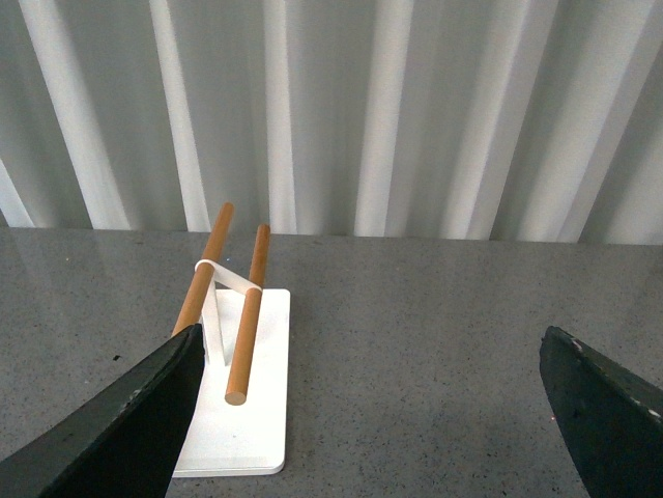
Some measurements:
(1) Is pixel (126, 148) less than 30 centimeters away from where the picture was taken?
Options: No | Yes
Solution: No
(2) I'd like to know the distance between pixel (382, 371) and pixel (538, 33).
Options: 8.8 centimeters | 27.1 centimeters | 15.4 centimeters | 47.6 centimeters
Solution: 47.6 centimeters
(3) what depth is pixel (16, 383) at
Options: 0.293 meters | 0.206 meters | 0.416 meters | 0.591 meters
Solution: 0.416 meters
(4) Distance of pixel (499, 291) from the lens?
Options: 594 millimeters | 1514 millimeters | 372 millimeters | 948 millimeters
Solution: 594 millimeters
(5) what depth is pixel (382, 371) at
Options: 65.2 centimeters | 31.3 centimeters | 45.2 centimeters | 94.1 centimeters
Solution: 45.2 centimeters
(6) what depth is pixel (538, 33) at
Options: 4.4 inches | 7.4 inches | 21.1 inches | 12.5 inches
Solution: 21.1 inches
